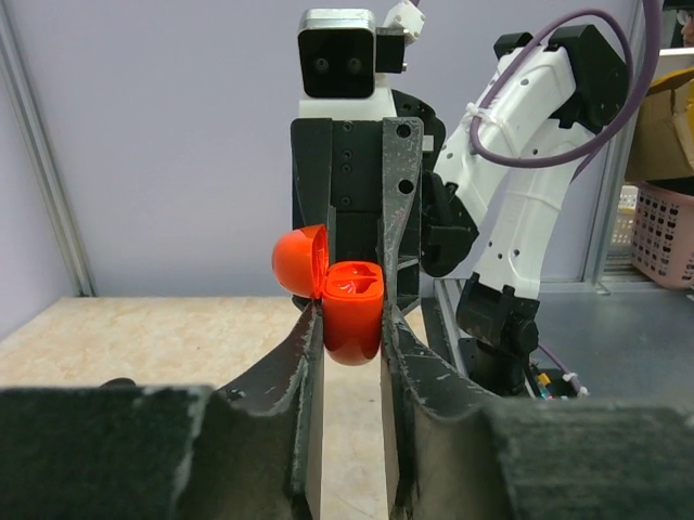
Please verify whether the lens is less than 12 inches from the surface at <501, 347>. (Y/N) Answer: N
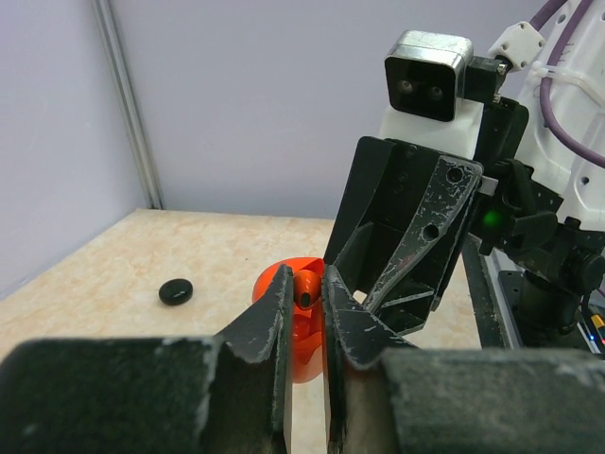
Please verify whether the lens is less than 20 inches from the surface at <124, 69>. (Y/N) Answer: N
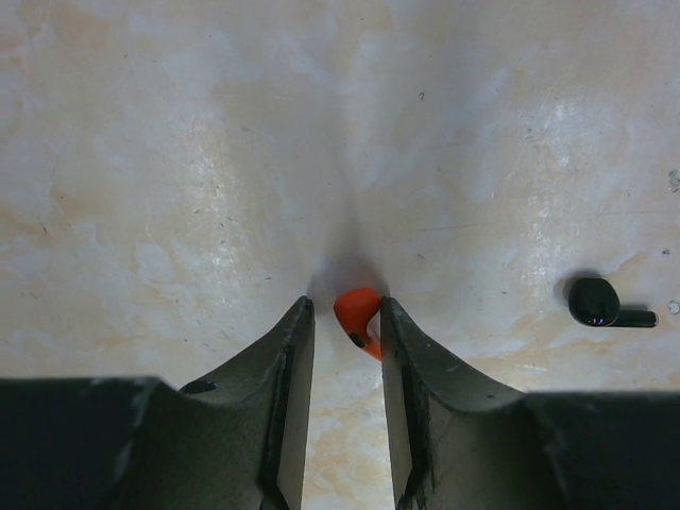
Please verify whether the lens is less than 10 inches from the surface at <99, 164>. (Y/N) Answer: Y
